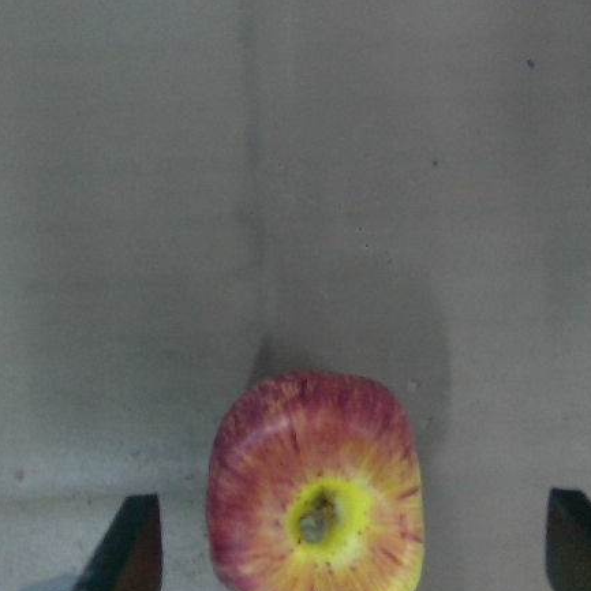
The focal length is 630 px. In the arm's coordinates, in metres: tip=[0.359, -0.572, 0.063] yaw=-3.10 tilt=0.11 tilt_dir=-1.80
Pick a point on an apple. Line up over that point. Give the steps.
Apple: at (314, 492)
Spot straight below the gripper: (350, 509)
Offset right in the picture ≈ -0.009 m
Offset up in the picture ≈ 0.004 m
Picture right, in the arm's axes = (cos(yaw), sin(yaw)) = (cos(-3.10), sin(-3.10)) = (-0.999, -0.042)
Picture up, in the arm's axes = (-sin(yaw), cos(yaw)) = (0.042, -0.999)
Move = offset right × picture right + offset up × picture up = -0.009 × (-0.999, -0.042) + 0.004 × (0.042, -0.999) = (0.009, -0.004) m
Goal = tip + move = (0.359, -0.572) + (0.009, -0.004) = (0.368, -0.576) m
Distance to move = √(0.009² + (-0.004)²) = 0.010 m
Already lined up (within 0.02 m)? 0.010 < 0.02, so yes
